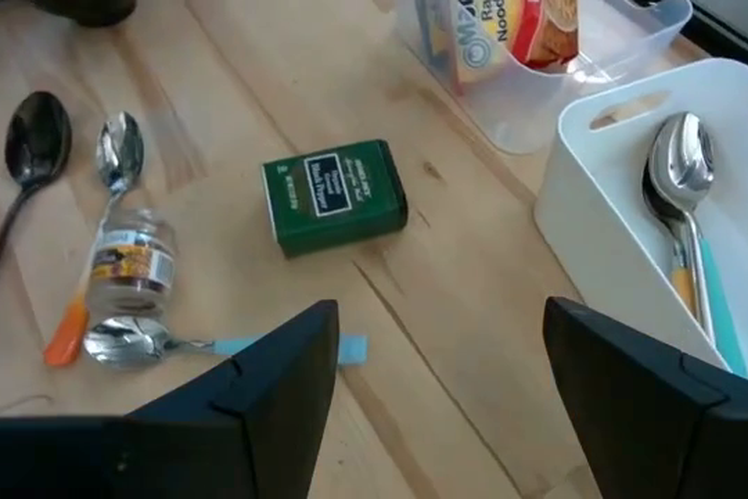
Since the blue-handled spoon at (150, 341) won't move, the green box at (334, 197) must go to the left in the image to meet it.
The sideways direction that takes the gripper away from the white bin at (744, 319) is left.
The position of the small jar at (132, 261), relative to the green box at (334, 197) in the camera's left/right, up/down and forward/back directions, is 4.1 in to the left, 1.5 in down and 1.2 in back.
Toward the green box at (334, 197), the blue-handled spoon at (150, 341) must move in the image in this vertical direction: up.
